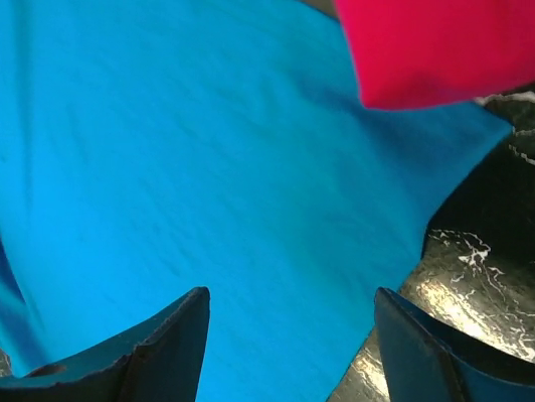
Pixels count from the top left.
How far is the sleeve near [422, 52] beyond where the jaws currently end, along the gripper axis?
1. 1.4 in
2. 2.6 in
1
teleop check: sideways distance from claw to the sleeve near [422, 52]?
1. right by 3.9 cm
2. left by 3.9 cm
1
